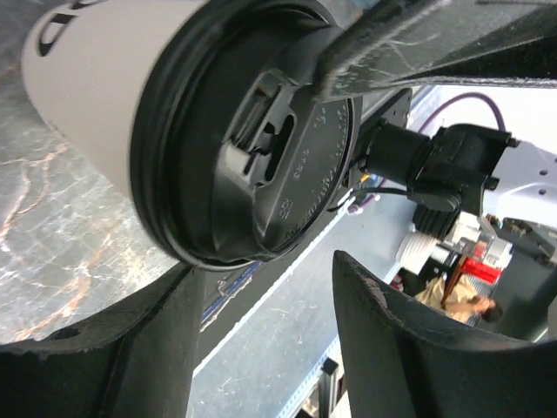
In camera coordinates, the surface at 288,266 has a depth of 42.3 cm.
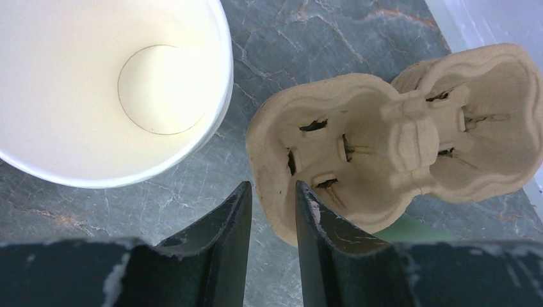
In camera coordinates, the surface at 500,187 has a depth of 19.8 cm.
